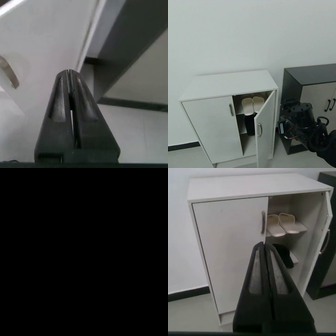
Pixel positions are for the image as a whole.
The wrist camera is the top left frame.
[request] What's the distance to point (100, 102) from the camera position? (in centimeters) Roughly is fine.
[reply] 97 centimeters
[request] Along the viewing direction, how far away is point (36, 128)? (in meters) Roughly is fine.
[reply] 0.91 meters
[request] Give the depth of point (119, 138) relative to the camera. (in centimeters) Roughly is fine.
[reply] 99 centimeters
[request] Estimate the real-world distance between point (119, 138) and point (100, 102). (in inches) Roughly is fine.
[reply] 10 inches
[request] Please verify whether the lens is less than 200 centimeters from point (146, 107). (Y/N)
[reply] Y
